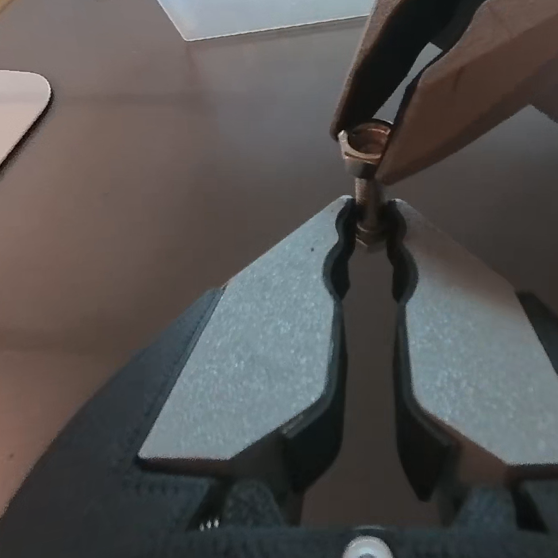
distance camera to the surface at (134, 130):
28cm
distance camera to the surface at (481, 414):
7cm
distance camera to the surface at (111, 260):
24cm
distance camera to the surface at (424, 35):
11cm
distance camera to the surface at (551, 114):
12cm
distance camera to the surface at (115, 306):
23cm
